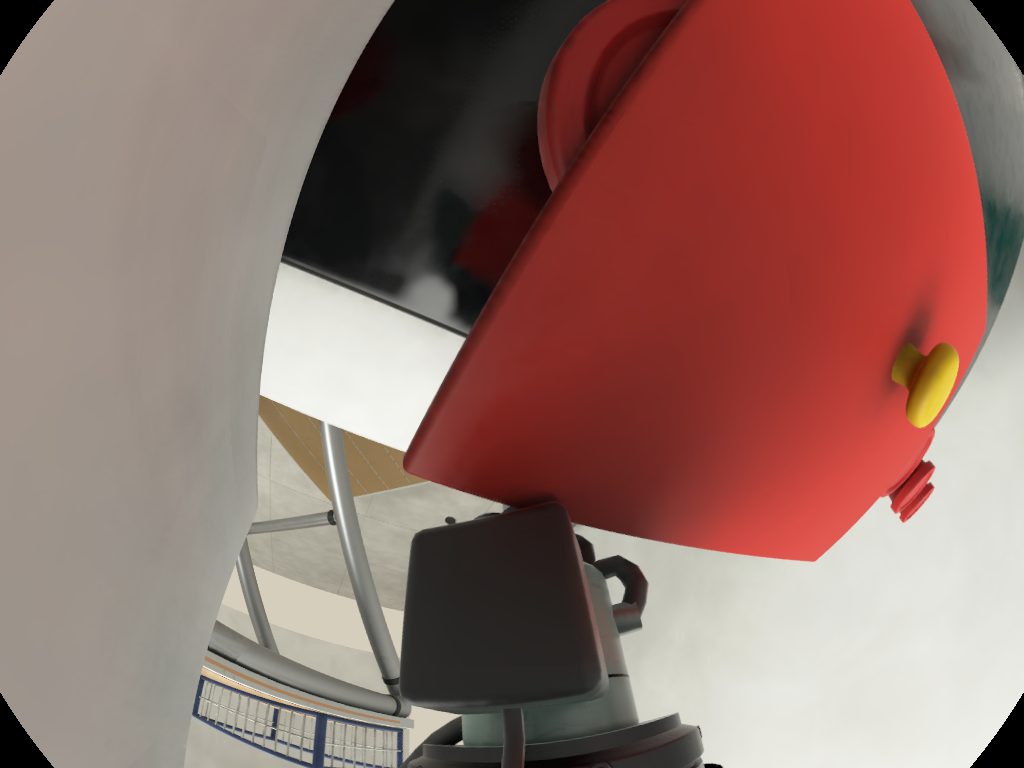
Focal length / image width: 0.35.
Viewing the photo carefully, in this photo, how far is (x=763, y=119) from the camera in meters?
0.033

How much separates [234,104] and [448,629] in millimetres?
69

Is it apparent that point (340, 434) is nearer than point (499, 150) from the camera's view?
No

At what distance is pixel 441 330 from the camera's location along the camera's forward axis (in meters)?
0.152

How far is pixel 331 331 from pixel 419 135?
0.095 meters

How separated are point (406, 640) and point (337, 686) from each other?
0.672m

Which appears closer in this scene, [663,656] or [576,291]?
[576,291]

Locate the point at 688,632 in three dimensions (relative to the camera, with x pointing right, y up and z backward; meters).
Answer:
(0.576, -0.811, -0.881)

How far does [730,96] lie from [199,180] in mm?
61

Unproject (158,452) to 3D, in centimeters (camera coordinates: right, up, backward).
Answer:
(-3.6, -0.7, -2.3)

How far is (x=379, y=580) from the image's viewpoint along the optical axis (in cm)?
194.6

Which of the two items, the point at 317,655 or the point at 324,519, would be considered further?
the point at 317,655

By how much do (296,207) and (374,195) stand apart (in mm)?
28

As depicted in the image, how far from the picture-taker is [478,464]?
60 millimetres

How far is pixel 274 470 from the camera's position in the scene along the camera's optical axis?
1355mm

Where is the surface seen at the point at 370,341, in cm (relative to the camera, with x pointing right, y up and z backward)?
(-6.3, 1.9, -15.2)

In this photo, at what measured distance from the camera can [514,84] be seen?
0.081 meters

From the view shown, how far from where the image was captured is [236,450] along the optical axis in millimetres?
48

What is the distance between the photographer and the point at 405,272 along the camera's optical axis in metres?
0.113

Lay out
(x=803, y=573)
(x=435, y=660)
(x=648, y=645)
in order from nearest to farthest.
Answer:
(x=435, y=660) → (x=803, y=573) → (x=648, y=645)

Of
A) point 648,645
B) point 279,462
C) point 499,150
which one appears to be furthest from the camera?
point 279,462

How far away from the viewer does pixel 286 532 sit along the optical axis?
1633 millimetres

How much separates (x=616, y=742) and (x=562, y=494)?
1.91 inches
